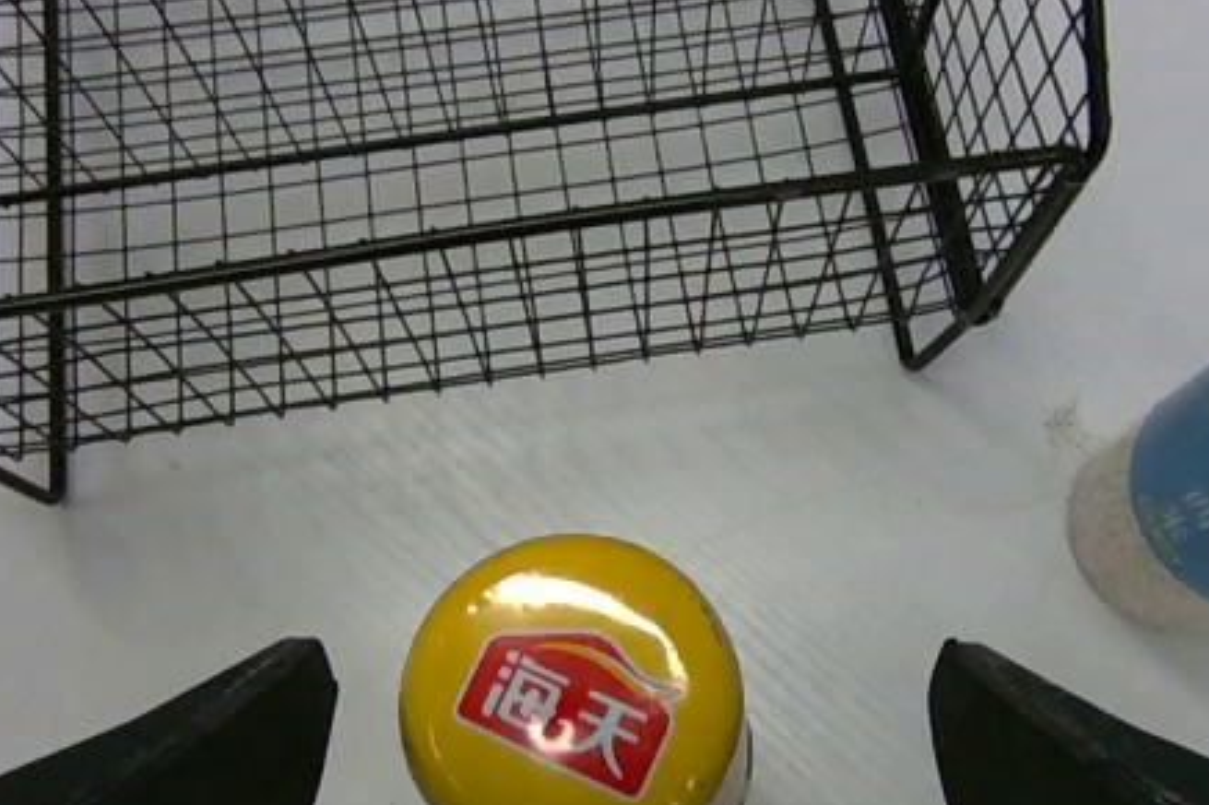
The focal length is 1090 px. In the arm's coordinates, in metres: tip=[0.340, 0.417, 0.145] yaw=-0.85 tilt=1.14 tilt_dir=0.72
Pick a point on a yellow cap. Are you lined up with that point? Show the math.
Yellow cap: at (571, 706)
Where the gripper would land, going straight down: (624, 662)
Error right in the picture ≈ -0.004 m
Error up in the picture ≈ -0.010 m
Picture right, in the arm's axes = (cos(yaw), sin(yaw)) = (cos(-0.85), sin(-0.85)) = (0.660, -0.751)
Picture up, in the arm's axes = (-sin(yaw), cos(yaw)) = (0.751, 0.660)
Move = error right * picture right + error up * picture up = -0.004 * (0.660, -0.751) + (-0.010) * (0.751, 0.660) = (-0.010, -0.004) m
Target = tip + move = (0.340, 0.417) + (-0.010, -0.004) = (0.330, 0.413) m
Distance to move = sqrt((-0.010)^2 + (-0.004)^2) = 0.011 m
Lined up (within 0.02 m)? 0.011 < 0.02, so yes
